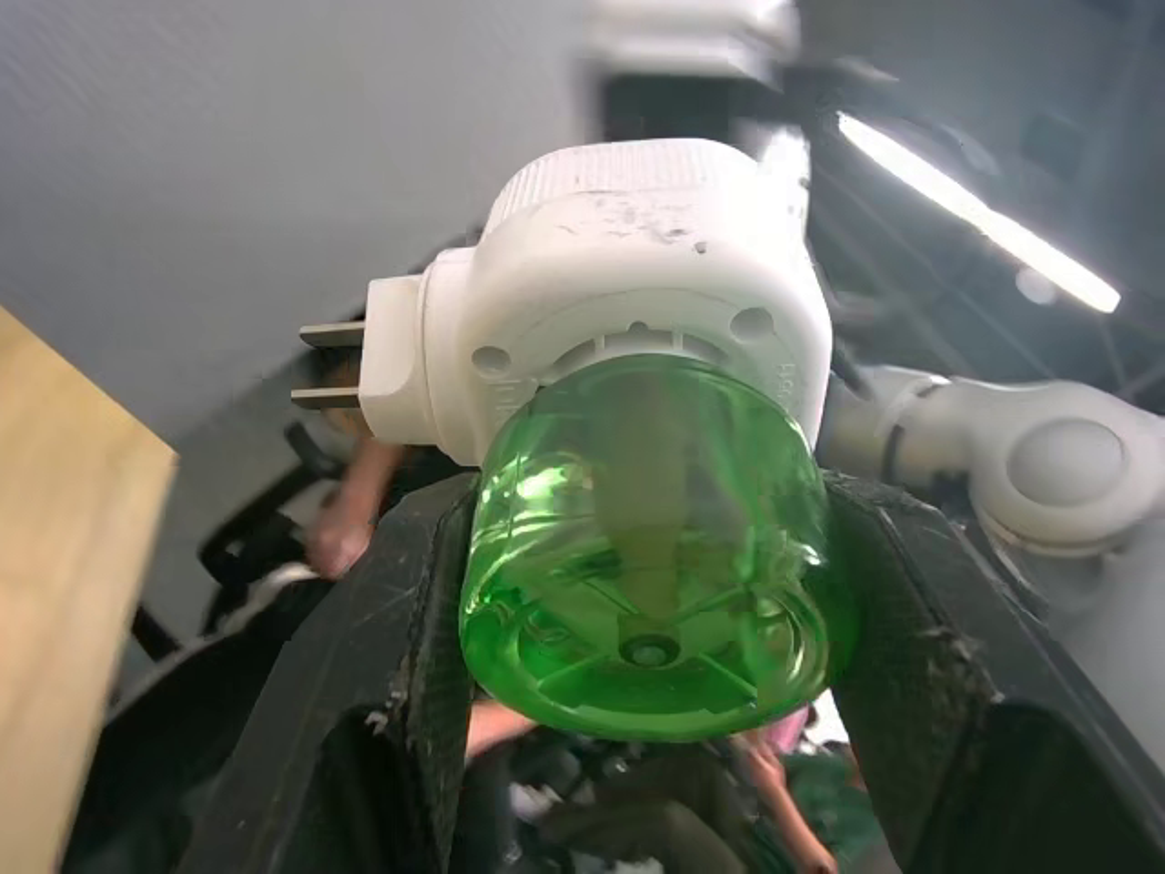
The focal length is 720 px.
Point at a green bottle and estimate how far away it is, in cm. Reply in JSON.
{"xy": [652, 596], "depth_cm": 7.2}
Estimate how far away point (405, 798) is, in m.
0.07
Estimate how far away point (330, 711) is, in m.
0.06
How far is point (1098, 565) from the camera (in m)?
0.26
